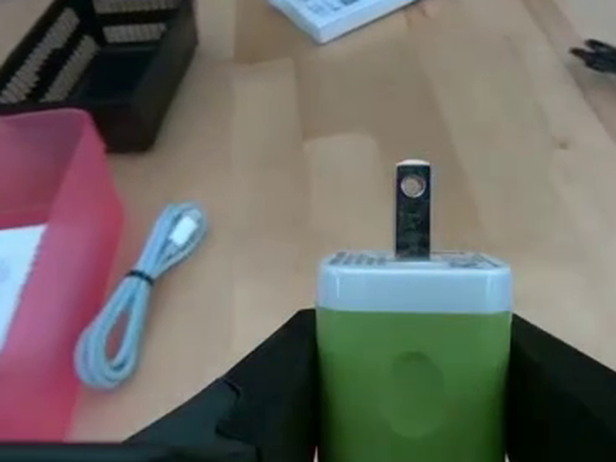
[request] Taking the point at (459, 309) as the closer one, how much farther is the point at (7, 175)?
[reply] 259 millimetres
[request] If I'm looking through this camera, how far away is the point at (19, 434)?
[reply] 220 millimetres
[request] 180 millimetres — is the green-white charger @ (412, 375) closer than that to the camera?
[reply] Yes
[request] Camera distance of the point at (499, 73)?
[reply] 378 millimetres
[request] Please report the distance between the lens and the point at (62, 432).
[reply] 253 millimetres
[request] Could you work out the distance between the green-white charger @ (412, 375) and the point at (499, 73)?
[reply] 347 millimetres
